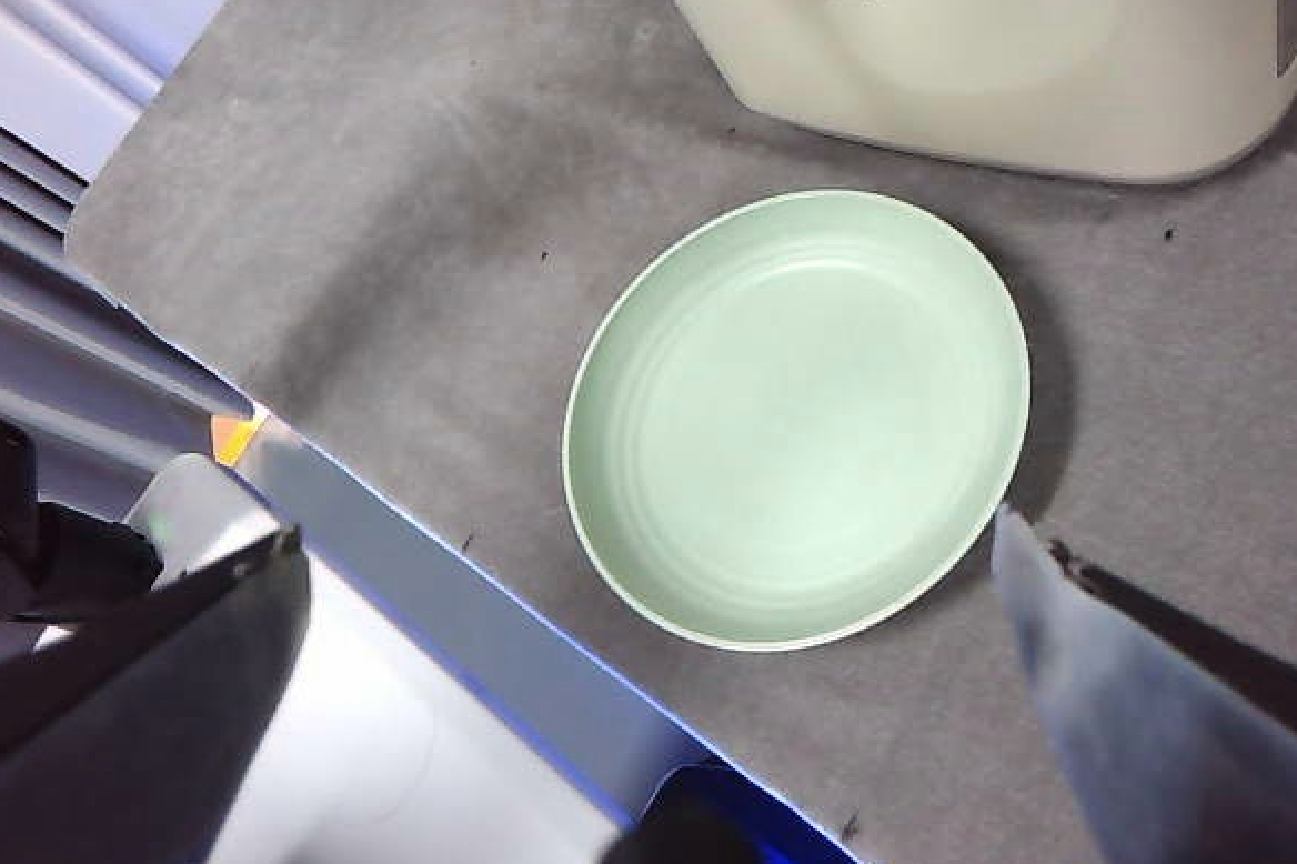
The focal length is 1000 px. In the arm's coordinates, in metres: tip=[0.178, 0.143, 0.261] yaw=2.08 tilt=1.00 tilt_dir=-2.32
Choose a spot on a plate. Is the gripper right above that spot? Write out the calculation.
Plate: pixel (798, 412)
Where the gripper would land: (985, 814)
Offset right in the image ≈ -0.049 m
Offset up in the image ≈ 0.153 m
Image right, in the arm's axes = (cos(yaw), sin(yaw)) = (cos(2.08), sin(2.08)) = (-0.487, 0.873)
Image up, in the arm's axes = (-sin(yaw), cos(yaw)) = (-0.873, -0.487)
Move = offset right × image right + offset up × image up = -0.049 × (-0.487, 0.873) + 0.153 × (-0.873, -0.487) = (-0.110, -0.117) m
New position = tip + move = (0.178, 0.143) + (-0.110, -0.117) = (0.068, 0.026) m
Length of the move = √((-0.110)² + (-0.117)²) = 0.161 m
Lined up (within 0.02 m)? 0.161 ≥ 0.02, so no
